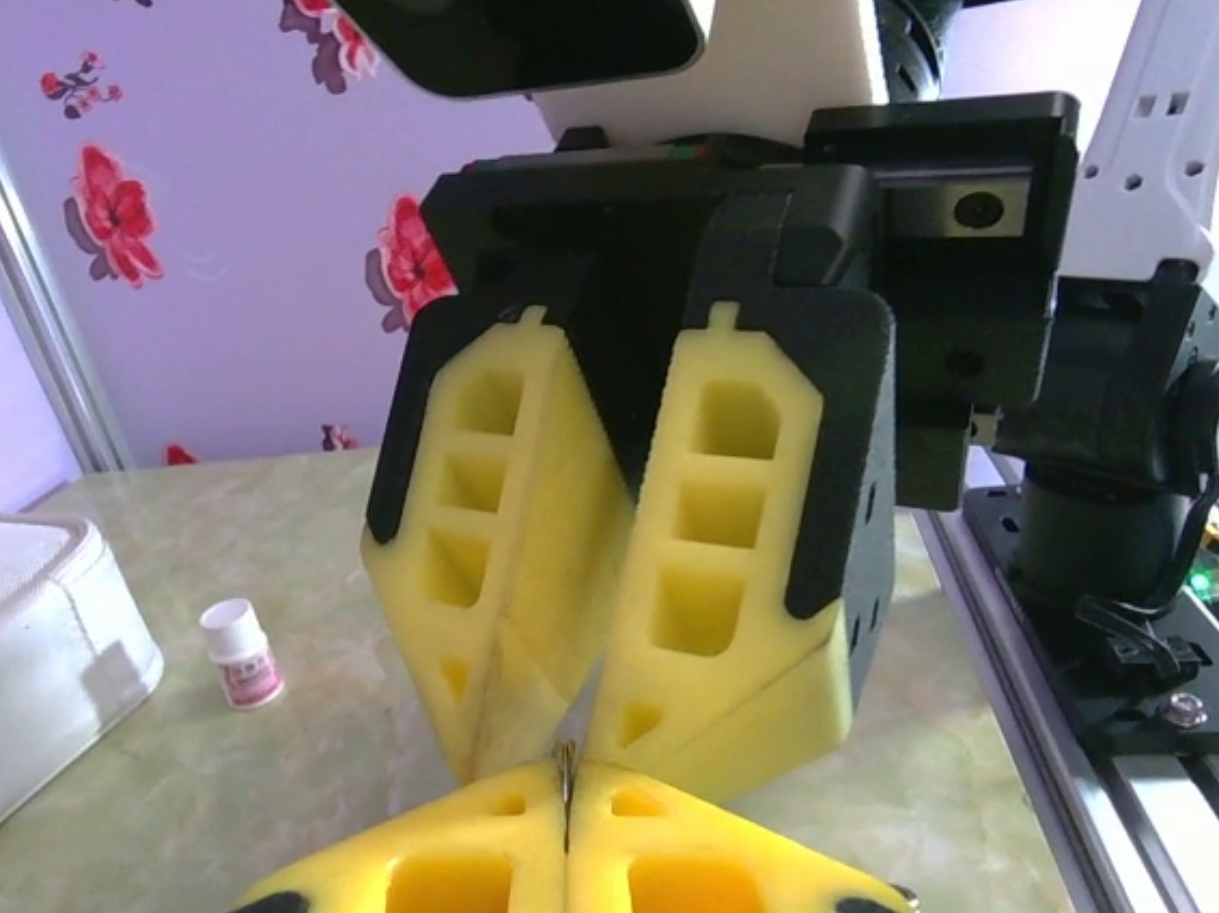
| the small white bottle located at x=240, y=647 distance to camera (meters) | 0.414 |
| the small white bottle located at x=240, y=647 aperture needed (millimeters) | 26 |
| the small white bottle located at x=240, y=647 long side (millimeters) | 56 |
